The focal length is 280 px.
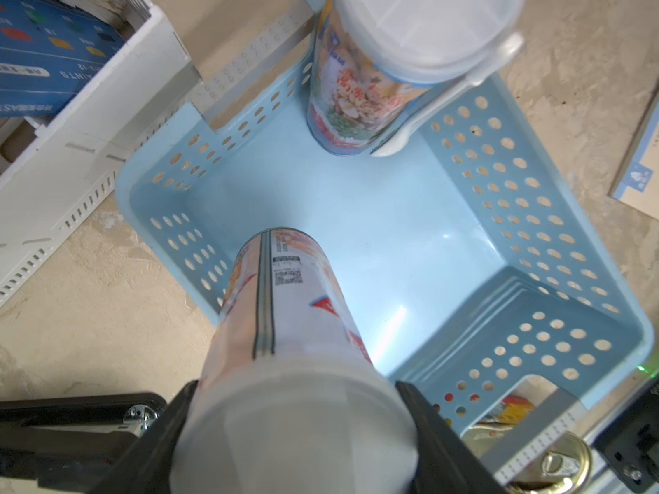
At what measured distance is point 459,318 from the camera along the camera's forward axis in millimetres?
278

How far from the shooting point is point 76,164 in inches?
5.69

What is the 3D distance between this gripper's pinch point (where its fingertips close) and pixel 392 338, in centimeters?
18.5

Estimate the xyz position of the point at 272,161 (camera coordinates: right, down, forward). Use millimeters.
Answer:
(-48, -65, 221)

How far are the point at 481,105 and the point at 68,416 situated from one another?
38.7cm

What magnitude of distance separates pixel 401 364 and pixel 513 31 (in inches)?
9.60

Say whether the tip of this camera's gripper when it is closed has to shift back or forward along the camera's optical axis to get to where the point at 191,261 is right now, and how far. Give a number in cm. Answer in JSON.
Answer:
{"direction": "forward", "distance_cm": 6.7}

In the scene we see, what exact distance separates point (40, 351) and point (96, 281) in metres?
0.074

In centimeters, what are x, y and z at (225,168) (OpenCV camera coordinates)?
(-8.4, -5.9, 21.3)

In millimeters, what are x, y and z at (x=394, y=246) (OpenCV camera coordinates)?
(56, -1, 255)

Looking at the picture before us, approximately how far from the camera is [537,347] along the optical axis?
243mm

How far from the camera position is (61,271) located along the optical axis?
0.205m

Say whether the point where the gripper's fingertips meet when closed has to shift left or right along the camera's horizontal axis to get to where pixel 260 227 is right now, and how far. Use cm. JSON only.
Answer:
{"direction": "left", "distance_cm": 4.9}

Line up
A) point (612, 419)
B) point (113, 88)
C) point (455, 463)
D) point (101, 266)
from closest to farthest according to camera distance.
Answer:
point (455, 463), point (113, 88), point (101, 266), point (612, 419)

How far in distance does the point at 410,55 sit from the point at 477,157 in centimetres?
14.6

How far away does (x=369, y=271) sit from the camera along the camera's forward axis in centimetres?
25.3

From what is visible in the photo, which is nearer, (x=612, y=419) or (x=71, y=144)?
(x=71, y=144)

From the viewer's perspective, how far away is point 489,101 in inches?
6.99

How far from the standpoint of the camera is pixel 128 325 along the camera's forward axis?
0.221 metres

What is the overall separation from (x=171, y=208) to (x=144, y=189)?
0.038 metres

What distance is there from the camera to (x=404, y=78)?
4.19 inches

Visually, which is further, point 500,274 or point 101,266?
point 500,274

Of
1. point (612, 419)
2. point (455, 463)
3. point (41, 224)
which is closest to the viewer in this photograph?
point (455, 463)

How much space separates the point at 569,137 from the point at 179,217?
344 millimetres

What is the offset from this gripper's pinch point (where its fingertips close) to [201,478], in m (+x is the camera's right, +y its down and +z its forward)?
(-0.017, -0.003, -0.040)

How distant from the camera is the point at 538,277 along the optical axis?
0.257 m

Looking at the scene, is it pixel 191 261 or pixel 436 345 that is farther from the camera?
pixel 436 345
